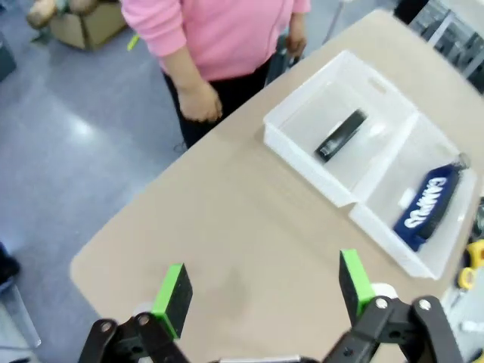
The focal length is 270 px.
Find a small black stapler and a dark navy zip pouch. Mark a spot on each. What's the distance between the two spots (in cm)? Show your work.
Small black stapler: pixel (340, 136), depth: about 49.3 cm
Dark navy zip pouch: pixel (425, 205), depth: about 47.5 cm
Offset across the image: about 23.1 cm
Depth offset = 49.3 - 47.5 = 1.8 cm
Distance = sqrt(offset across the image^2 + depth offset^2) = sqrt(23.1^2 + 1.8^2) = 23.2 cm
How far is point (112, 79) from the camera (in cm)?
164.3
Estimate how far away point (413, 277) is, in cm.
45.6
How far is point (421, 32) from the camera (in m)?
2.132
